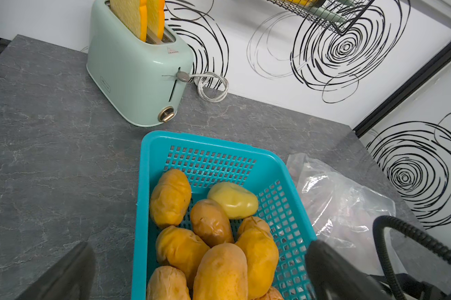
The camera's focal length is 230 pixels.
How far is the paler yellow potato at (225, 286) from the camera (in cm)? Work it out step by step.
True size ≈ 6.1 cm
Opposite edges: (193, 285), (247, 288)
Size in the image = sqrt((247 - 193)^2 + (288 - 285)^2) = 54 px
Distance = focal length * true size / size in the image = 230 * 6.1 / 54 = 26.0 cm
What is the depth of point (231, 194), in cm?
39.2
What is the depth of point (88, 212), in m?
0.345
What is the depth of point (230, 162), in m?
0.418
